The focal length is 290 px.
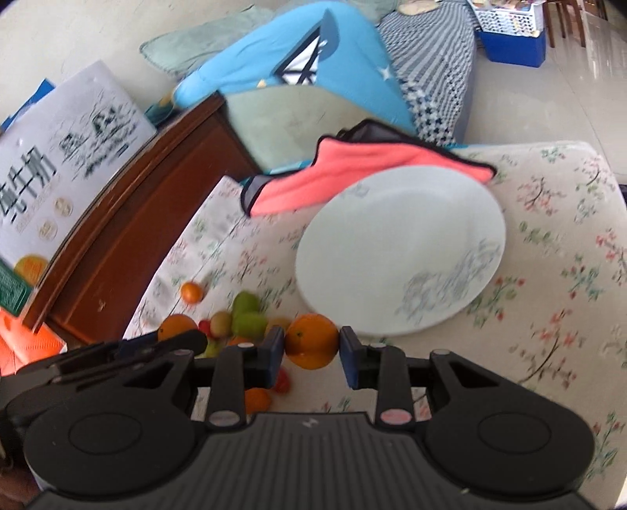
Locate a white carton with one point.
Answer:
(59, 165)

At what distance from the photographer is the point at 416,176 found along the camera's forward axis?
299 millimetres

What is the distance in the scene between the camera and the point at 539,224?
0.203m

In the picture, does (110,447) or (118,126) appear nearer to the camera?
(110,447)

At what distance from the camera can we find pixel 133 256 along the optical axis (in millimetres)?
382

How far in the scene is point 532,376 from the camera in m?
0.142

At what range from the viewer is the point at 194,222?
439 mm

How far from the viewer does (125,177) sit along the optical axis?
0.342 metres

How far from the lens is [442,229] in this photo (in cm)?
24.9

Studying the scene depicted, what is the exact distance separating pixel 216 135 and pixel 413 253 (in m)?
0.410

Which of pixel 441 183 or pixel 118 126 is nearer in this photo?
pixel 441 183

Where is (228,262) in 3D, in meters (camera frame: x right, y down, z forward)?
(-0.110, -0.002, 0.387)

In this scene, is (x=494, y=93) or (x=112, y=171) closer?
(x=112, y=171)

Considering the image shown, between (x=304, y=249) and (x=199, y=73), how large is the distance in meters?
0.413

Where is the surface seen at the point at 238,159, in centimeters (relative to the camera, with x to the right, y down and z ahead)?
(-13.5, -20.0, 52.3)

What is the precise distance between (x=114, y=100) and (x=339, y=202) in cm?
42.8

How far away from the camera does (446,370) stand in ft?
0.242

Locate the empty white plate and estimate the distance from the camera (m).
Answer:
(400, 251), 0.259 m

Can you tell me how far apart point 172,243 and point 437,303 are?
0.396 metres
